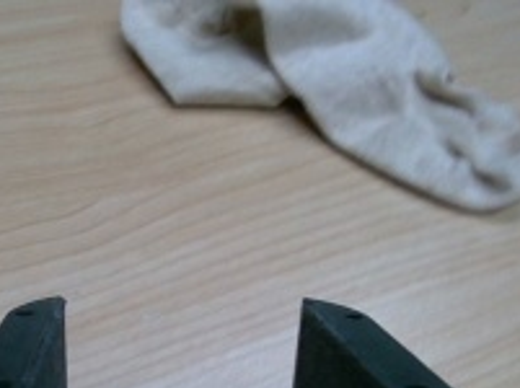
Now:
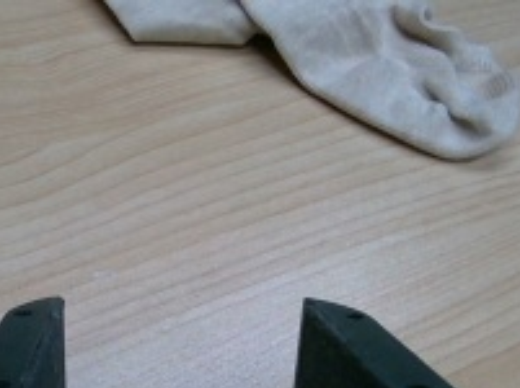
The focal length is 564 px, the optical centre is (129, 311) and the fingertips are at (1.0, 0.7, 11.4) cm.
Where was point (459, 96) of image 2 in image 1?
[481, 153]
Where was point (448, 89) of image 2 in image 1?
[471, 146]
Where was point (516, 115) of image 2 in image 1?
out of view
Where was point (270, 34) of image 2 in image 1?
[302, 98]
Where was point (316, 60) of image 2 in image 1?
[346, 120]
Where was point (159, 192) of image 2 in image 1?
[202, 242]
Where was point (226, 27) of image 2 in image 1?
[261, 91]
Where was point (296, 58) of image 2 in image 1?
[326, 118]
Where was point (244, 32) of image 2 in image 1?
[277, 96]
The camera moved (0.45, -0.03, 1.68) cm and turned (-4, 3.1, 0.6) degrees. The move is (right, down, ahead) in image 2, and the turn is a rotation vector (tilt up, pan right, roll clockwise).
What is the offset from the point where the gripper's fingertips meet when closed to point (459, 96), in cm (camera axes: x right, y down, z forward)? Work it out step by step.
In image 1: (481, 153)
Lens distortion: small
With the camera's turn undone = (481, 153) rotated by (4, -3.1, -0.6) degrees = (445, 112)
Disparity in y = 112 - 96 = 16 px
Pixels from centre = 112 - 311 = -199 px
Depth = (focal length * move down - pixels from centre * move ahead) / disparity = (564 * (-0.03) - (-199) * 1.68) / 16 = (-16.92 - (-334.32)) / 16 = 317.4 / 16 = 19.8 cm
Right of the camera = (x - centre x) * depth / focal length = (459 - 129) * 19.8 / 564 = 11.6 cm
Down from the camera = (y - centre y) * depth / focal length = (96 - 311) * 19.8 / 564 = -7.5 cm
Offset = (right, down, depth) - fingertips = (11.6, -7.5, 19.8) - (1.0, 0.7, 11.4) = (10.6, -8.2, 8.4) cm
Is that point where the fingertips would close? no
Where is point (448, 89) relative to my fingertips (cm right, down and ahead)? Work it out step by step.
In image 1: (471, 146)
Lens distortion: small
With the camera's turn undone = (471, 146) rotated by (4, -3.1, -0.6) degrees = (436, 105)
Disparity in y = 105 - 89 = 16 px
Pixels from centre = 105 - 311 = -206 px
Depth = (focal length * move down - pixels from centre * move ahead) / disparity = (564 * (-0.03) - (-206) * 1.68) / 16 = (-16.92 - (-346.08)) / 16 = 329.16 / 16 = 20.6 cm
Right of the camera: about 11.8 cm
Down from the camera: about -8.2 cm
Offset = (right, down, depth) - fingertips = (11.8, -8.2, 20.6) - (1.0, 0.7, 11.4) = (10.8, -8.9, 9.2) cm
Is that point where the fingertips would close? no
